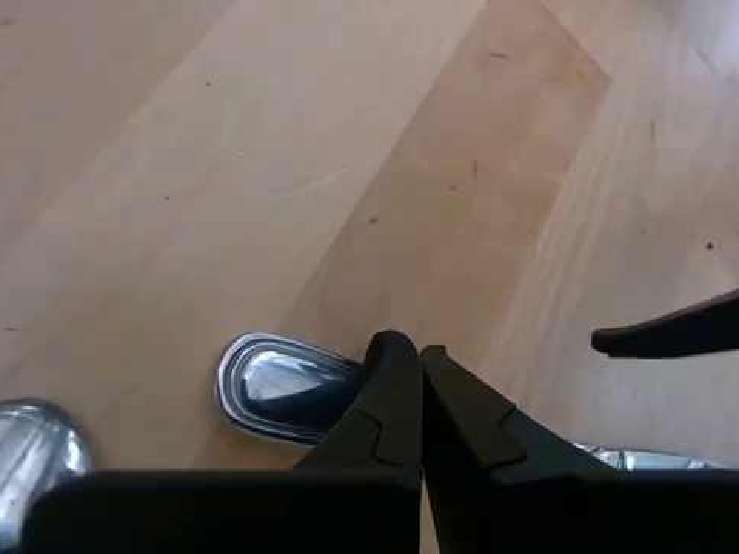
In terms of distance to the camera, which is greater: the spot at pixel [551, 226] or the spot at pixel [239, 256]? The spot at pixel [551, 226]
In terms of distance to the camera, which is greater: the spot at pixel [280, 71] or the spot at pixel [712, 383]? The spot at pixel [712, 383]
In terms of distance to the camera, which is greater: the utensil handle at pixel [276, 385] or the spot at pixel [679, 360]? The spot at pixel [679, 360]
In terms of distance to the camera, which is greater: the spot at pixel [590, 37] or the spot at pixel [117, 194]? The spot at pixel [590, 37]
Quick check: how far is the utensil handle at pixel [276, 385] from the spot at pixel [280, 71] in centimetres? 5.8 cm
Between the spot at pixel [712, 383] and the spot at pixel [590, 37], what's the distance in centimetres? 10.9 cm
Now find how far the spot at pixel [117, 194] is from the spot at pixel [239, 256]. (in centimetres) 2.2 cm
